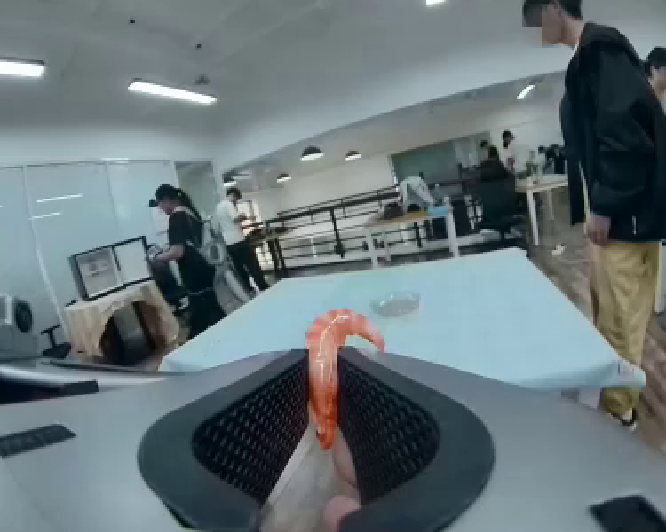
What is the direct line distance between the surface at (98,125) and the surface at (302,16)? Use a full sentence.
Answer: The surface at (98,125) and the surface at (302,16) sit about 10.0ft from each other.
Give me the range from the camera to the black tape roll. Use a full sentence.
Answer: I can't answer that: there isn't a black tape roll in the photo.
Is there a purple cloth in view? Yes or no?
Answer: No.
